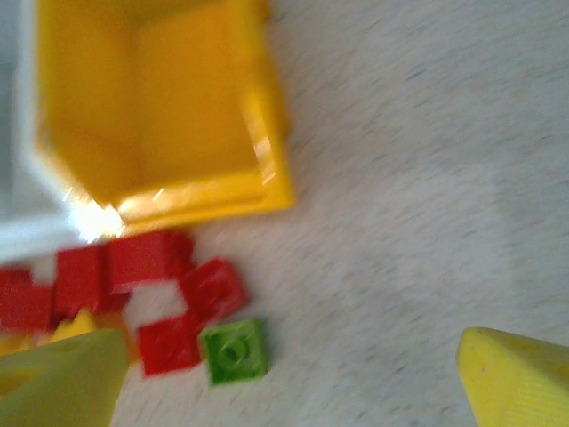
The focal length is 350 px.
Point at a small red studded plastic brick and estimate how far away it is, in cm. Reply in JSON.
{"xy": [166, 342], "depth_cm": 20.3}
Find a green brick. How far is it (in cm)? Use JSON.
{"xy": [234, 350], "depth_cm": 19.6}
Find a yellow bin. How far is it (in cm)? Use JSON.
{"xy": [163, 129], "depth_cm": 24.8}
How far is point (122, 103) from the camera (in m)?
0.248
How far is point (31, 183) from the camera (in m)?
0.269
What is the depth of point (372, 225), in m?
0.209
